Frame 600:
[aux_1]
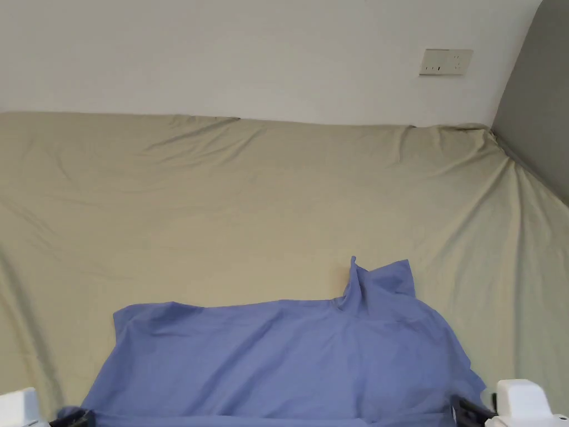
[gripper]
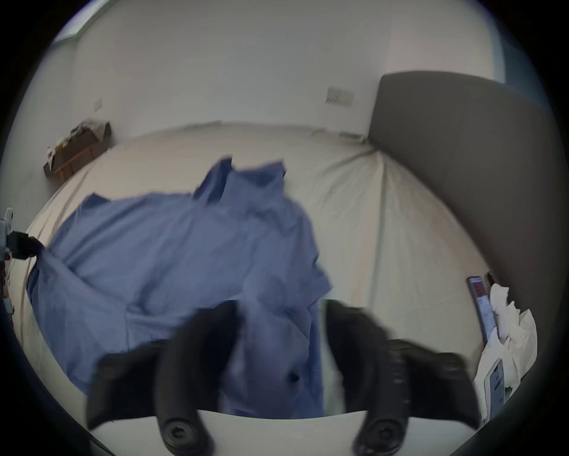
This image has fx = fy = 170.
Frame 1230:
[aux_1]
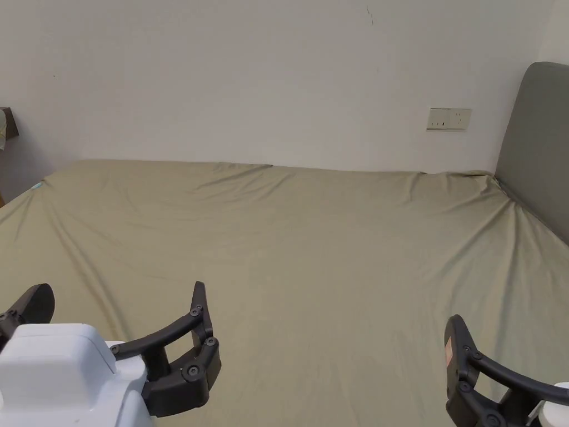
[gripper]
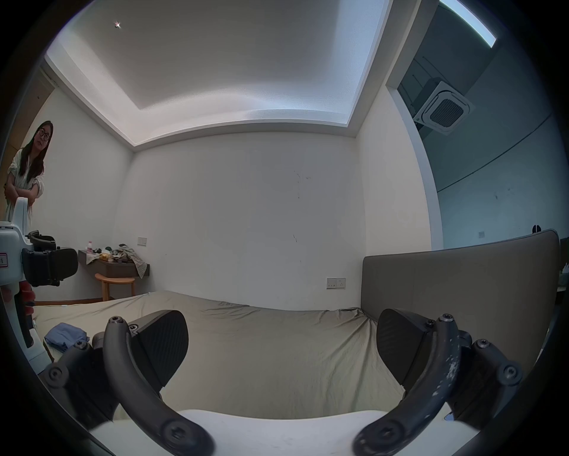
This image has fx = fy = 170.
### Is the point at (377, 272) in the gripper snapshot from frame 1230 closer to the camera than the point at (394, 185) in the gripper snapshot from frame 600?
Nope

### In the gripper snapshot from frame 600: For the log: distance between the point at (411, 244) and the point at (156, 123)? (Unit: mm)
1659 mm

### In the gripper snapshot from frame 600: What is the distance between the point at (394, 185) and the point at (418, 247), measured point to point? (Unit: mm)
264 mm

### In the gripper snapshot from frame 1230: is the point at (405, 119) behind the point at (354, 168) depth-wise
Nope

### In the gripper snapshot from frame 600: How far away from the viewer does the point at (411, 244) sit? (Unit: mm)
255 mm

